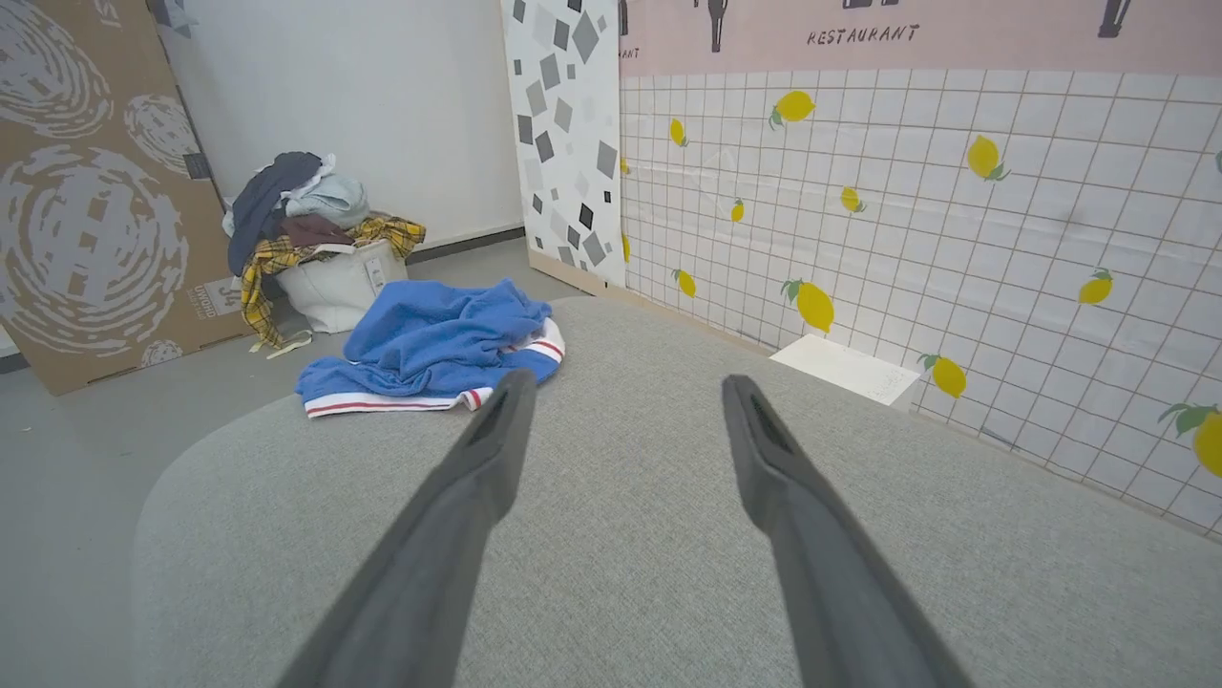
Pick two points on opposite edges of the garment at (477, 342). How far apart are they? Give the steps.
Actual span ≈ 21.3 cm
Edge pixels: (342, 349), (561, 338)
Span in pixels = √((561 − 342)² + (349 − 338)²) = 219 px
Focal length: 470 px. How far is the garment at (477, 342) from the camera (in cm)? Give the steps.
Depth = focal length × actual span / span in pixels = 470 × 21.3 / 219 = 45.7 cm
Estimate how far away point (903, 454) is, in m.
0.345
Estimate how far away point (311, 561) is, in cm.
29.4
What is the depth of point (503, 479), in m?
0.093
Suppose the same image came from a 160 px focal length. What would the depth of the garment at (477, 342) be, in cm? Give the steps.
Depth = focal length × actual span / span in pixels = 160 × 21.3 / 219 = 15.6 cm
